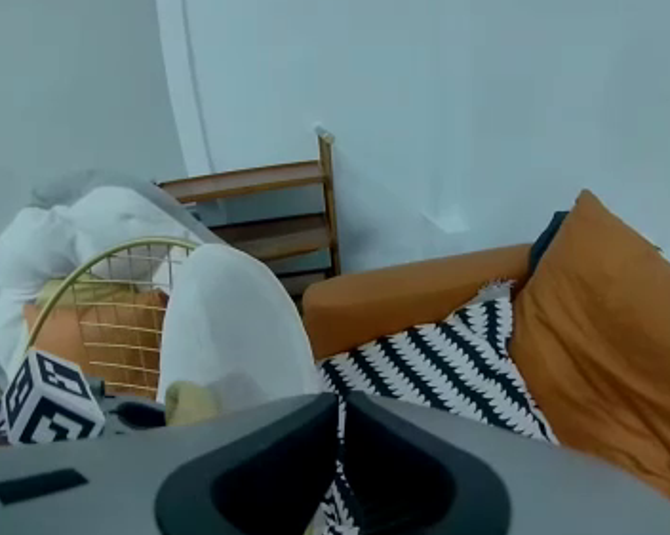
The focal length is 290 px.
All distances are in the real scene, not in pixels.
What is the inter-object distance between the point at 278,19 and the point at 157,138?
0.69m

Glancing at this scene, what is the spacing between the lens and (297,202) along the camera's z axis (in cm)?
120.1

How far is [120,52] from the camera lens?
860 millimetres

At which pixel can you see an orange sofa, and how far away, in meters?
(410, 296), 0.580 meters

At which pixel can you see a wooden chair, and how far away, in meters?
(278,179), 0.854 meters

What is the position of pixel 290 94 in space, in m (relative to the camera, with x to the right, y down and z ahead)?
(-0.175, -0.649, 0.976)

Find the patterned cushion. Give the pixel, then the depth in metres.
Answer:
(444, 351), 0.571 metres

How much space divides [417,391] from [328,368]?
192 millimetres

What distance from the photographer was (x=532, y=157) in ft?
2.25

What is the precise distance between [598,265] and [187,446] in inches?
23.29

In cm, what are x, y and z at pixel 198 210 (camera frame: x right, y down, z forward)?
(-58.2, -23.9, 116.0)

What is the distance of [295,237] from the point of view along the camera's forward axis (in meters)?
1.06

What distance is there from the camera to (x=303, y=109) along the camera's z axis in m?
1.01

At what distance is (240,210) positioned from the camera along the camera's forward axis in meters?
1.18

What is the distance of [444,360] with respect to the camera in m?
0.56

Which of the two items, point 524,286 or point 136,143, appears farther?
point 136,143

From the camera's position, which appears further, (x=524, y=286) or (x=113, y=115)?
(x=113, y=115)

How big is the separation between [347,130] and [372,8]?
0.48m

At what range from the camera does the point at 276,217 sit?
3.955 ft

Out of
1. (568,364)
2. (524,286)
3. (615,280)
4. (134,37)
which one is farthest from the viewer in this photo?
(134,37)
